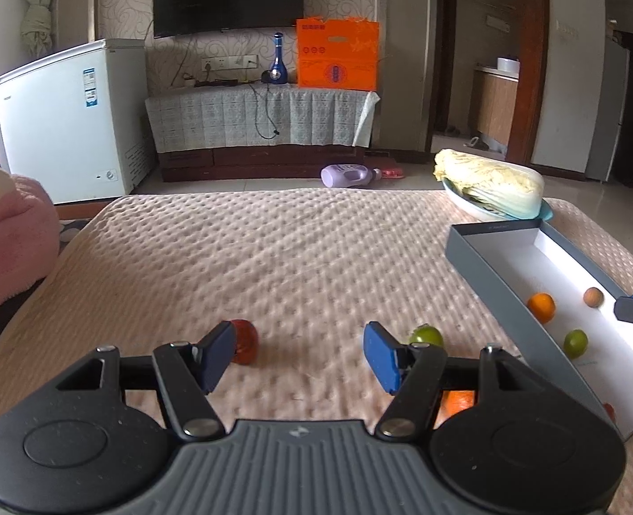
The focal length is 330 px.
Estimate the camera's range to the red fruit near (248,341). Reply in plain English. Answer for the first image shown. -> In camera coordinates, the red fruit near (248,341) has a depth of 0.24 m.
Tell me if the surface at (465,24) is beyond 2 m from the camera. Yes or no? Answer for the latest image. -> Yes.
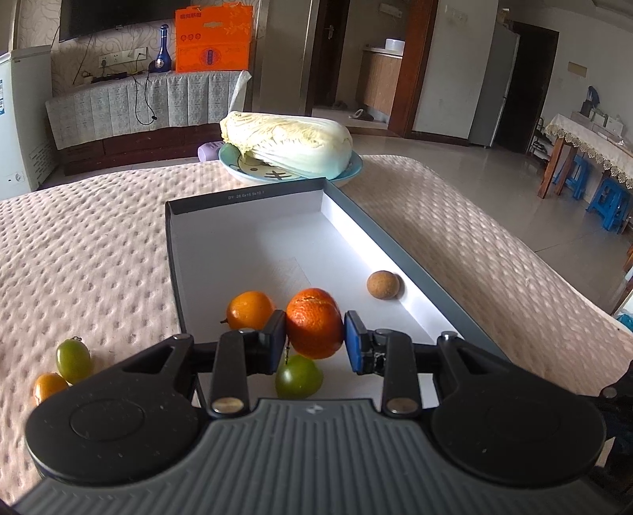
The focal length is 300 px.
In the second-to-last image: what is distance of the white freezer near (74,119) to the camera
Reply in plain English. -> The camera sees the white freezer near (74,119) at a depth of 1.21 m.
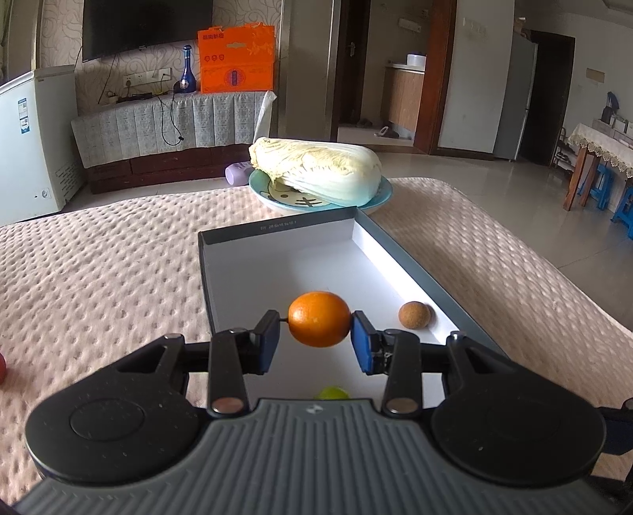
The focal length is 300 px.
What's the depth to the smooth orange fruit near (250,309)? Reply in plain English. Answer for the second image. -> The image puts the smooth orange fruit near (250,309) at a depth of 0.18 m.
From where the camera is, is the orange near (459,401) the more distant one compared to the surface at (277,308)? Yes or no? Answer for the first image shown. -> No.
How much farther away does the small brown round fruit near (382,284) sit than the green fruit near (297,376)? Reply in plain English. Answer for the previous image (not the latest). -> Relative to the green fruit near (297,376), the small brown round fruit near (382,284) is further back by 0.07 m.
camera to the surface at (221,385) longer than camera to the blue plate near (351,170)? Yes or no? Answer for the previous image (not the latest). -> No.
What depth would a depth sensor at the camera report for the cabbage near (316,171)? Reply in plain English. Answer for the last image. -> The camera is separated from the cabbage near (316,171) by 0.37 m.
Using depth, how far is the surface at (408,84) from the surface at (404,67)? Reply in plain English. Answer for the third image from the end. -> Measured point to point, the surface at (408,84) and the surface at (404,67) are 0.11 m apart.
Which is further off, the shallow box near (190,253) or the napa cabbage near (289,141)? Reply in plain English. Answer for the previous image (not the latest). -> From the camera's viewpoint, the farther of the shallow box near (190,253) and the napa cabbage near (289,141) is the napa cabbage.
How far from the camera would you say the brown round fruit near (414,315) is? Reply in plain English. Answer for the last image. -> The brown round fruit near (414,315) lies at roughly 0.22 m from the camera.
